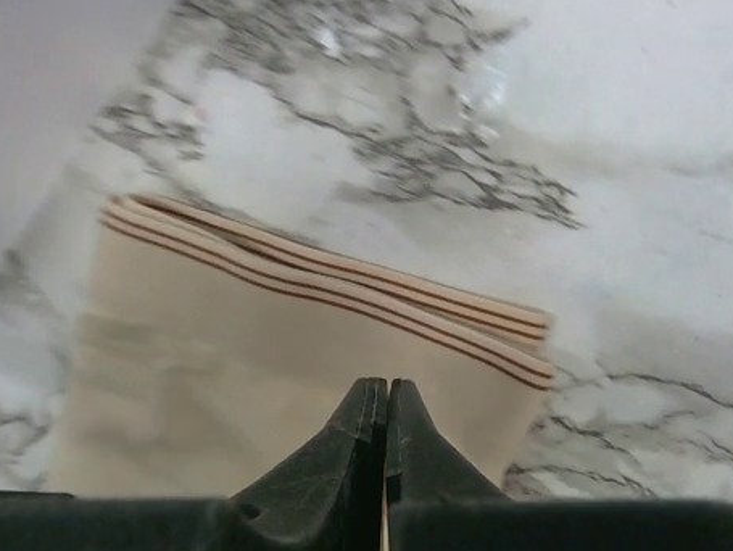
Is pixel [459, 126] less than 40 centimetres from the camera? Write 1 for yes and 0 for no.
1
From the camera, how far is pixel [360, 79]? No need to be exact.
Depth: 19 centimetres.
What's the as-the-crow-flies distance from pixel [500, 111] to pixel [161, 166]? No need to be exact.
Roughly 11 centimetres in a straight line.
